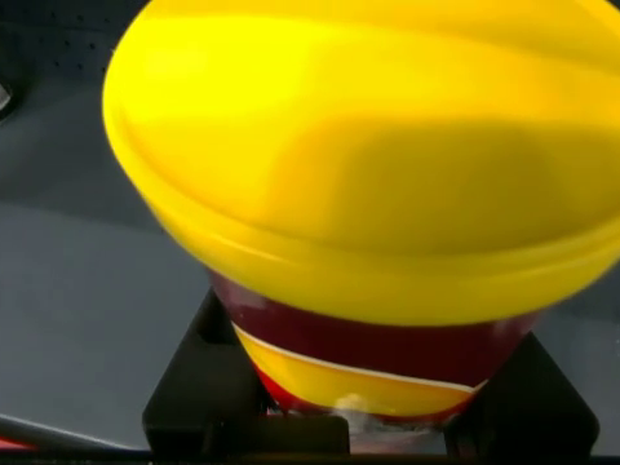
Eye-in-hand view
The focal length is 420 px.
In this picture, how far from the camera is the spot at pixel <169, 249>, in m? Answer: 0.287 meters or so.
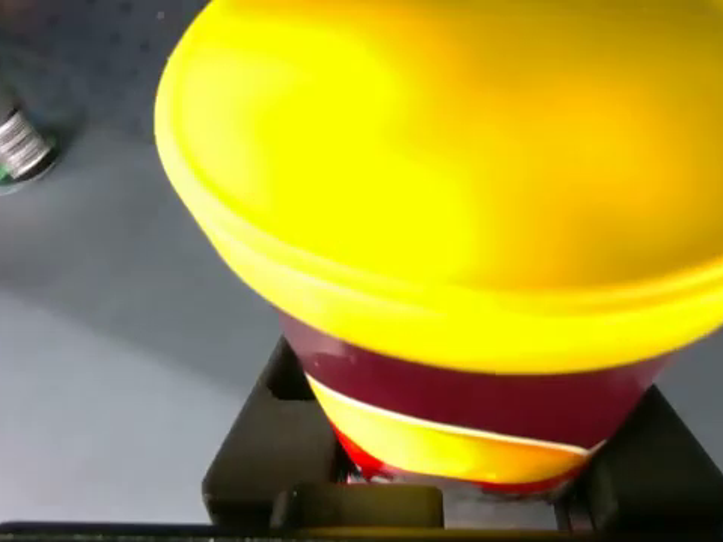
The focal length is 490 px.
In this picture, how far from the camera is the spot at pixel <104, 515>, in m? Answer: 0.239 meters or so.
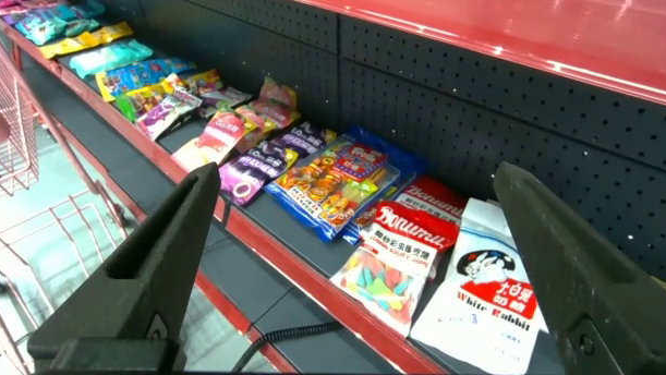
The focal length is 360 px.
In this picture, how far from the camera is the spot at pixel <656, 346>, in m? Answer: 0.066 meters or so.
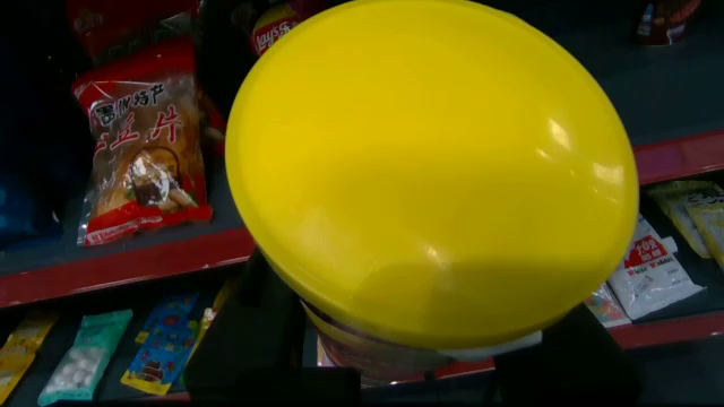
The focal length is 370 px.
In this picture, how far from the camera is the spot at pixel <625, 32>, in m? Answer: 0.517 meters or so.
